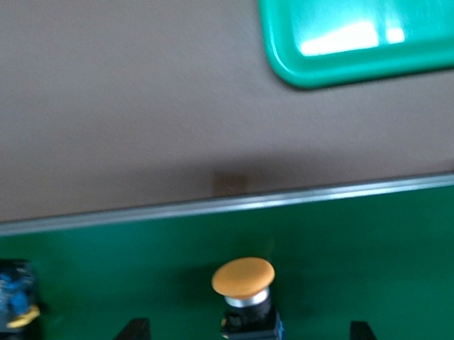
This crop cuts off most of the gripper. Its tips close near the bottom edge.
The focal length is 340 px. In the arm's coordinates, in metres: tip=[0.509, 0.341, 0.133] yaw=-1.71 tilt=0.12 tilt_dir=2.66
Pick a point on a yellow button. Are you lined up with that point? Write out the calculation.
Yellow button: at (247, 320)
Going straight down, the gripper lands at: (259, 290)
Gap right in the image ~ -0.007 m
Gap up in the image ~ -0.020 m
Image right, in the arm's axes = (cos(yaw), sin(yaw)) = (cos(-1.71), sin(-1.71)) = (-0.139, -0.990)
Image up, in the arm's axes = (-sin(yaw), cos(yaw)) = (0.990, -0.139)
Move = gap right * image right + gap up * image up = -0.007 * (-0.139, -0.990) + (-0.020) * (0.990, -0.139) = (-0.019, 0.010) m
Goal = tip + move = (0.509, 0.341) + (-0.019, 0.010) = (0.490, 0.351) m
Length of the move = sqrt((-0.019)**2 + 0.010**2) = 0.021 m
Lined up (within 0.02 m)? 0.021 >= 0.02, so no
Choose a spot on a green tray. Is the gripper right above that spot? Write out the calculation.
Green tray: at (405, 46)
Going straight down, the gripper lands at: (259, 290)
Gap right in the image ~ 0.105 m
Gap up in the image ~ 0.152 m
Image right, in the arm's axes = (cos(yaw), sin(yaw)) = (cos(-1.71), sin(-1.71)) = (-0.139, -0.990)
Image up, in the arm's axes = (-sin(yaw), cos(yaw)) = (0.990, -0.139)
Move = gap right * image right + gap up * image up = 0.105 * (-0.139, -0.990) + 0.152 * (0.990, -0.139) = (0.136, -0.125) m
Goal = tip + move = (0.509, 0.341) + (0.136, -0.125) = (0.645, 0.216) m
Length of the move = sqrt(0.136**2 + (-0.125)**2) = 0.185 m
Lined up (within 0.02 m)? 0.185 >= 0.02, so no
